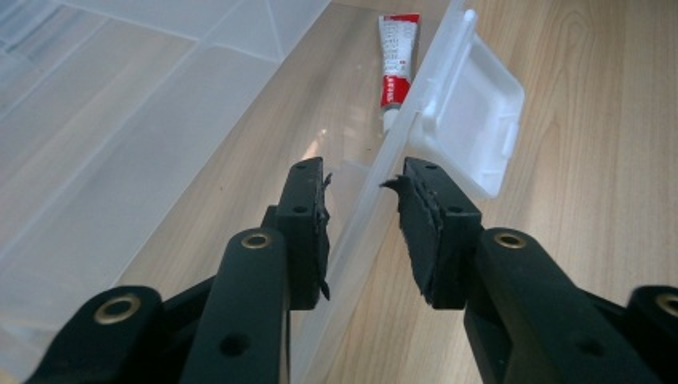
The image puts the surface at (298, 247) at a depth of 3.2 inches.
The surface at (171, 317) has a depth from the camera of 2.6 inches.
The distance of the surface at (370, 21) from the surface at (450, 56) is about 7.0 inches.
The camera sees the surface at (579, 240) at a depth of 7.8 inches.
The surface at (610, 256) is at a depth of 7.6 inches.
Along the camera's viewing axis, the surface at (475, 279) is 3.0 inches out.
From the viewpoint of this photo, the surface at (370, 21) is 12.2 inches away.
